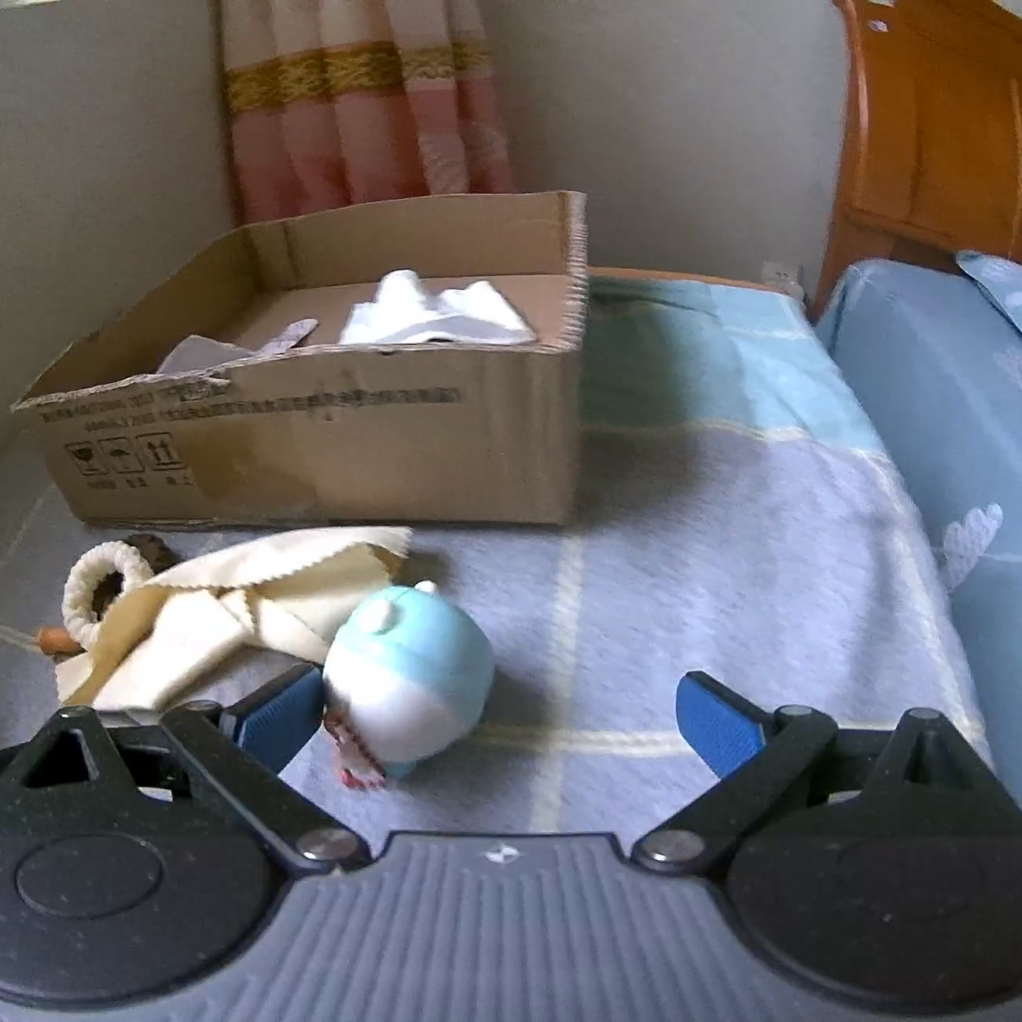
Is the round white-and-blue plush toy too wide to grasp if the fingers open to 20 mm? (Y/N) Y
Left or right: in which direction does the yellow cloth at (284, 590) need to move to be horizontally centred, with the camera kept still? Right
Which is it in the photo: is the round white-and-blue plush toy up or down from the box at (323, 431)? Down
where is the yellow cloth at (284, 590) relative to the box at (323, 431) in camera left/right, up/down, forward/back terms? (in millimeters) Left 12 mm / down 55 mm / back 5 mm
With respect to the camera, is the yellow cloth at (284, 590) moved farther or closer when it's brought to the round white-and-blue plush toy? Closer
